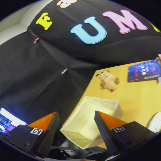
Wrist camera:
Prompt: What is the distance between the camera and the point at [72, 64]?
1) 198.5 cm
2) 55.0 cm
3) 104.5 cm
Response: 3)

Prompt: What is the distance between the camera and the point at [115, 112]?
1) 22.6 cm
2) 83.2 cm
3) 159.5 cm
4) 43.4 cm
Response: 1)

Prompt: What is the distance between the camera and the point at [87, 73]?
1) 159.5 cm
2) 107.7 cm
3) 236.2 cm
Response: 2)

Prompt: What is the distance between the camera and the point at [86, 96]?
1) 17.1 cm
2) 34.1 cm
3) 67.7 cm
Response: 3)

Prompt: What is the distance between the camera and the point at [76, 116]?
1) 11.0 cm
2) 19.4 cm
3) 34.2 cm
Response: 3)

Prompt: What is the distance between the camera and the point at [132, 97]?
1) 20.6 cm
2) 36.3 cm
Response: 2)

